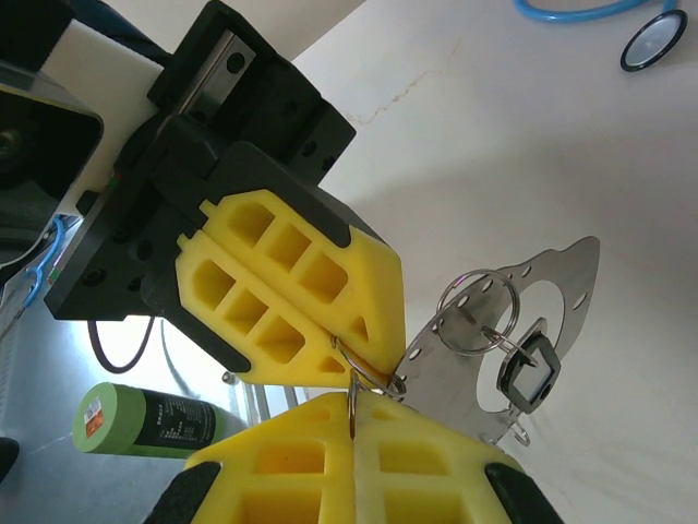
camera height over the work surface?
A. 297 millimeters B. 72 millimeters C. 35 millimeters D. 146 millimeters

A. 297 millimeters

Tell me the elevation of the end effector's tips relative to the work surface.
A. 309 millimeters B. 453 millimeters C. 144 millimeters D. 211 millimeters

D. 211 millimeters

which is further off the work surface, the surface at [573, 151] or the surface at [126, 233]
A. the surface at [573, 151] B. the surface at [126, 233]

B. the surface at [126, 233]

